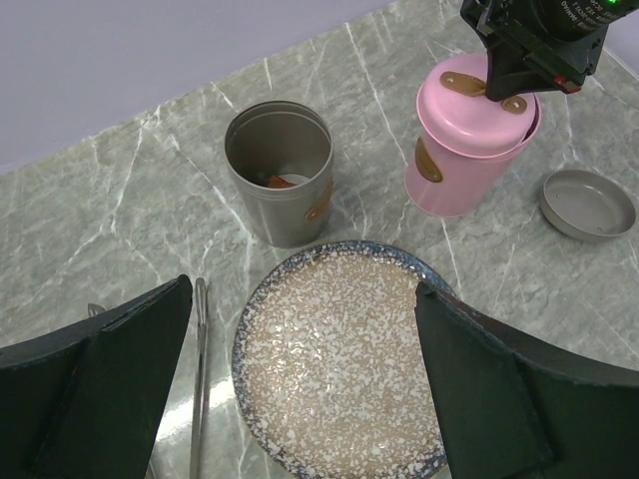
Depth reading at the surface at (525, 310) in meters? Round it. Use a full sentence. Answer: From the look of it, the surface at (525, 310) is 0.47 metres from the camera.
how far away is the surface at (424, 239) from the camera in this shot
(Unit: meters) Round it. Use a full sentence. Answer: The distance between the camera and the surface at (424, 239) comes out to 0.50 metres.
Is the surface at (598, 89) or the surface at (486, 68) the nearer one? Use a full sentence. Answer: Between the surface at (486, 68) and the surface at (598, 89), the nearer to the camera turns out to be the surface at (486, 68).
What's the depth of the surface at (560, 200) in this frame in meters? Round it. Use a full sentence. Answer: The estimated depth of the surface at (560, 200) from the camera is 0.52 metres.
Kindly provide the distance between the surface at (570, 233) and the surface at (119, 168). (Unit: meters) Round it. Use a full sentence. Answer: In the real scene, the surface at (570, 233) and the surface at (119, 168) are separated by 0.60 metres, point to point.
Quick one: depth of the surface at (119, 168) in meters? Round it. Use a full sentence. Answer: The scene depth at the surface at (119, 168) is 0.54 metres.
